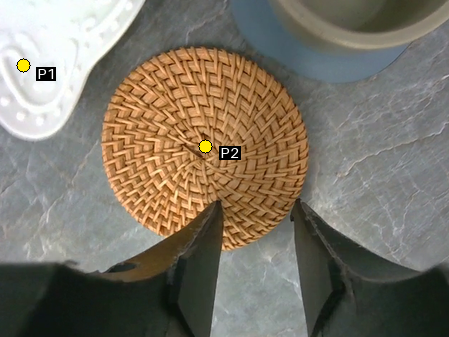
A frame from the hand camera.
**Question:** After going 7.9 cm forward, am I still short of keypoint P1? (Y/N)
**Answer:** N

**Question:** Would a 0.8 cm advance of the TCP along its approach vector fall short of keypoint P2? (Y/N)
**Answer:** Y

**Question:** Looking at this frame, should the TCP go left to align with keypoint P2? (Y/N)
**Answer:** Y

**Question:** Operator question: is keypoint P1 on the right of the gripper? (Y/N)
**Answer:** N

